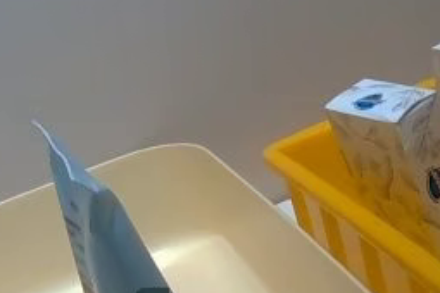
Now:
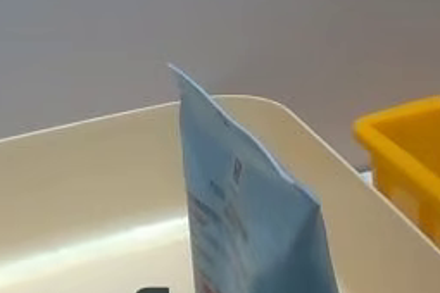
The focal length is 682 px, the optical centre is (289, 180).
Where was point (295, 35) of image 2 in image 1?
[208, 85]
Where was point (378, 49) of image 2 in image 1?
[286, 84]
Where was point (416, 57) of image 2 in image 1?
[323, 86]
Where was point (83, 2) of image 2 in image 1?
[16, 88]
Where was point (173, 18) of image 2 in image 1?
[96, 88]
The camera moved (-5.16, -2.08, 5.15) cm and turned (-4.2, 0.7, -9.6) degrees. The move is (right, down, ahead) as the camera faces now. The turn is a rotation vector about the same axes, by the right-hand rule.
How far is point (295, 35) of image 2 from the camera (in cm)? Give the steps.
In image 1: (208, 85)
Lens distortion: small
Corrected for the turn = (208, 85) rotated by (4.2, -0.7, 9.6) degrees = (220, 20)
Parallax in x = 220 - 295 = -75 px
Pixels from centre = 220 - 289 = -69 px
Depth = (focal length × move right - pixels from centre × move ahead) / parallax = (682 × (-5.16) - (-69) × 5.15) / (-75) = (-3519.12 - (-355.35)) / (-75) = -3163.77 / (-75) = 42.2 cm
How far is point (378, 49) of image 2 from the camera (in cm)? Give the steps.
In image 1: (286, 84)
Lens distortion: small
Corrected for the turn = (286, 84) rotated by (4.2, -0.7, 9.6) degrees = (298, 33)
Parallax in x = 298 - 378 = -80 px
Pixels from centre = 298 - 289 = 9 px
Depth = (focal length × move right - pixels from centre × move ahead) / parallax = (682 × (-5.16) - 9 × 5.15) / (-80) = (-3519.12 - 46.35) / (-80) = -3565.47 / (-80) = 44.6 cm
